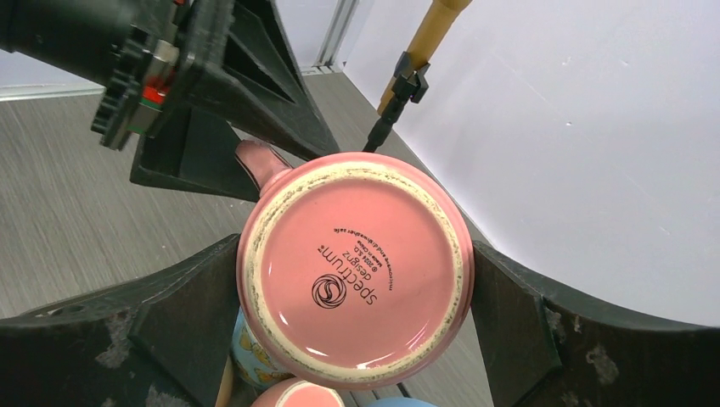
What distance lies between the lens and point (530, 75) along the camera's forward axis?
0.57 meters

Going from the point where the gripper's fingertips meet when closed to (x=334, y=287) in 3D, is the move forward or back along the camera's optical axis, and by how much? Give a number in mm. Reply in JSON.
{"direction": "back", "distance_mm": 32}

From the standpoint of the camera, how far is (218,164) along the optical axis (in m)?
0.21

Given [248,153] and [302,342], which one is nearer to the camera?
[302,342]

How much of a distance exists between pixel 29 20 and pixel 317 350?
0.16 m

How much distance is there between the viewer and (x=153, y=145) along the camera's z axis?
189 mm

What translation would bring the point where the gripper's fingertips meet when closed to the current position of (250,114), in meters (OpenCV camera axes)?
(-0.043, -0.054, 0.000)

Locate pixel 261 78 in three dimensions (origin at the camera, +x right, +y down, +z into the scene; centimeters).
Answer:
(-4.4, -5.6, 16.1)

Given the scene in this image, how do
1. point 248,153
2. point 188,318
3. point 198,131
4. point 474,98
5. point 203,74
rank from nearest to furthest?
point 188,318 → point 203,74 → point 248,153 → point 198,131 → point 474,98

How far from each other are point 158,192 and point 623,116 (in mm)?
630

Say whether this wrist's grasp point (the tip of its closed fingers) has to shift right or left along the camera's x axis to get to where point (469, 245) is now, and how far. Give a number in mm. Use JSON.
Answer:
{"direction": "right", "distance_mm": 39}

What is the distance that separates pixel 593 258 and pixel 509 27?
387 millimetres

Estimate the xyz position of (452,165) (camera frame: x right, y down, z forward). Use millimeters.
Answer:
(174, -75, 710)

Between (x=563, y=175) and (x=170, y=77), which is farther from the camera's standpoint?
(x=563, y=175)

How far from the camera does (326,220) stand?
11.8 centimetres

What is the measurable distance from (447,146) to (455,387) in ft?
1.39

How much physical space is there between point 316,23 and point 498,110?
413 mm

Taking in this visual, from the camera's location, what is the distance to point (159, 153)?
0.19 m

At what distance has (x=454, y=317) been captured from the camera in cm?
11.9

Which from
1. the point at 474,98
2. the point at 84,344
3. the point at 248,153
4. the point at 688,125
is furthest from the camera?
the point at 474,98

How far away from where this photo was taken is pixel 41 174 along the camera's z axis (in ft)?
1.38

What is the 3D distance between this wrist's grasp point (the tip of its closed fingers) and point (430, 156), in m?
0.62

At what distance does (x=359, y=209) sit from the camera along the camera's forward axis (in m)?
0.12

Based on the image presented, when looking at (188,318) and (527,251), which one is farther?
(527,251)

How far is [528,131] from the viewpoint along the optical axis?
0.59m

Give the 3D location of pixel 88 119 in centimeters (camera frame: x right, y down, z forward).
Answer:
(-36.8, -11.5, 48.9)

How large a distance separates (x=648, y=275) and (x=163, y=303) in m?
0.65
